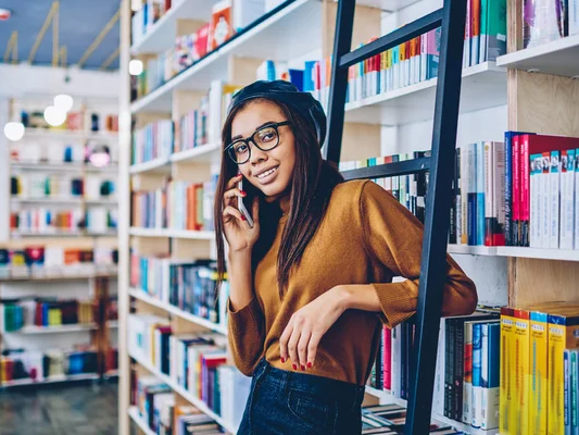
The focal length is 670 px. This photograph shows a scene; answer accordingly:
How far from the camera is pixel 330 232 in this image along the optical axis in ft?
4.51

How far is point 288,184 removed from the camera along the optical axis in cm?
147

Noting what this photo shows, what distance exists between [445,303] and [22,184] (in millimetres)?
7156

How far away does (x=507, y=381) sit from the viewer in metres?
1.41

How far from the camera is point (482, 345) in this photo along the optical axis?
1.45 metres

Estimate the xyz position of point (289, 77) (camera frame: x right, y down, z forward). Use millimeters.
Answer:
(0, -466, 2225)

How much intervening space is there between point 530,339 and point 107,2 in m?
5.36

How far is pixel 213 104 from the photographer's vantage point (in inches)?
112

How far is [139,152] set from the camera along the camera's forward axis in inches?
156

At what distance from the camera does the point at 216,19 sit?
2.87 meters

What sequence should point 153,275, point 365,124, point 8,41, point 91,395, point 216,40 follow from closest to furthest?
point 365,124, point 216,40, point 153,275, point 91,395, point 8,41

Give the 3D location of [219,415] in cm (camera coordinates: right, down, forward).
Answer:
(-29, 81, 273)

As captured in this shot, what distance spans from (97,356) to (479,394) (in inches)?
200

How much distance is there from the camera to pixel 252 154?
4.81 ft

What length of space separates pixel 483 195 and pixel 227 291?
1.43 m

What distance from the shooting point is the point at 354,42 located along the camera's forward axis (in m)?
2.12

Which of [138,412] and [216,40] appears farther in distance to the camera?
[138,412]

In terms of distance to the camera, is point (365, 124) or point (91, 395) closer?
point (365, 124)

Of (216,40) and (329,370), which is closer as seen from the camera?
(329,370)

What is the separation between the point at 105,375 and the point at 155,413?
8.67 ft

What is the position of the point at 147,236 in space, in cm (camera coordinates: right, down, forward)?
(-87, 12, 407)

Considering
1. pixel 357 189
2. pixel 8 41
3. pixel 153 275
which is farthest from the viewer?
pixel 8 41

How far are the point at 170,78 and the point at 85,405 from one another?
2944 millimetres
